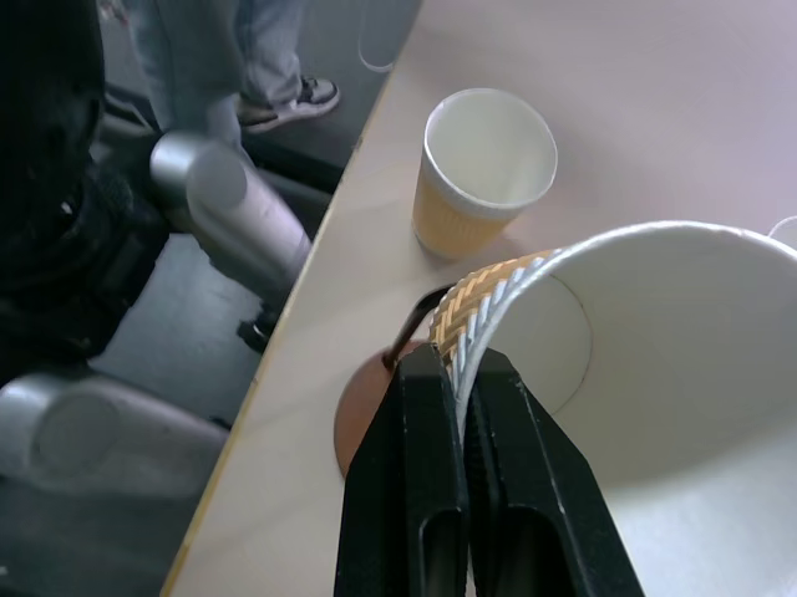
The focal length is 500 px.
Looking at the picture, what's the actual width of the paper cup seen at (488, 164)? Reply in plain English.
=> The paper cup seen at (488, 164) is approximately 71 millimetres in width.
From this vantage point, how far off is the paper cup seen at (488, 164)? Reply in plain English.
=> The camera sees the paper cup seen at (488, 164) at a depth of 316 millimetres.
